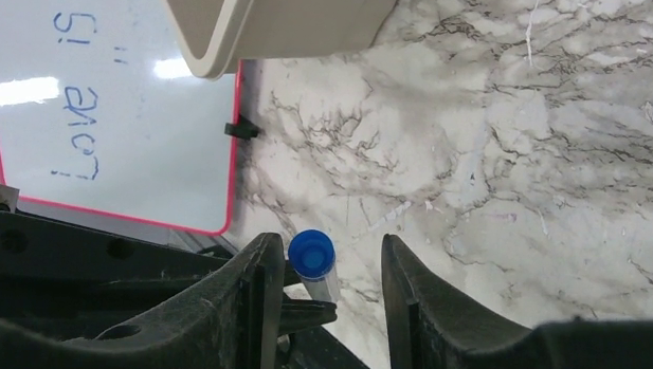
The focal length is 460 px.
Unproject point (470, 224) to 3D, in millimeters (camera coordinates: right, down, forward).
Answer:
(101, 28, 318)

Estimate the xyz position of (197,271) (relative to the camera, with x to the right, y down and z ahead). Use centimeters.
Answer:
(-4.9, 3.3, 17.7)

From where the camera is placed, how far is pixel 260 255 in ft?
0.39

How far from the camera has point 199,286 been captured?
0.10 metres

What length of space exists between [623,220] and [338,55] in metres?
0.26

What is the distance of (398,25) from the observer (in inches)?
13.79

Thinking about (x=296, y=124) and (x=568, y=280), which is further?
(x=296, y=124)

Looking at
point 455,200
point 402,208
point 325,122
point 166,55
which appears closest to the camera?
point 455,200

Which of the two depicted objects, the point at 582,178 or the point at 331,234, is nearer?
the point at 582,178

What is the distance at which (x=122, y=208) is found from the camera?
59.3 centimetres

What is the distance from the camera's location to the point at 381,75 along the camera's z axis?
371mm

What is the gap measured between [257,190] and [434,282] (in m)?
0.47

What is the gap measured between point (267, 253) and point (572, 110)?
213 millimetres

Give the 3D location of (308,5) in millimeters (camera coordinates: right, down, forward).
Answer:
(-11, -113, 291)

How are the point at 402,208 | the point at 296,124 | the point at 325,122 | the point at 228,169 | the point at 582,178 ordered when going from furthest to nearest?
the point at 228,169, the point at 296,124, the point at 325,122, the point at 402,208, the point at 582,178

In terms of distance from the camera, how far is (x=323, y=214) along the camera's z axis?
45.4cm

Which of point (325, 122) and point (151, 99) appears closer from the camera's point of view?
point (325, 122)

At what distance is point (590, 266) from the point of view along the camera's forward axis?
25.6 centimetres

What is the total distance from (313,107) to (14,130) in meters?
0.38

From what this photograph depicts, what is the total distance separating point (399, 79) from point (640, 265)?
0.677ft

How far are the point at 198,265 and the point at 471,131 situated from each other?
8.25 inches

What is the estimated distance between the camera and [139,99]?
53.1 cm

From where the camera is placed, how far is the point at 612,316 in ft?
0.82
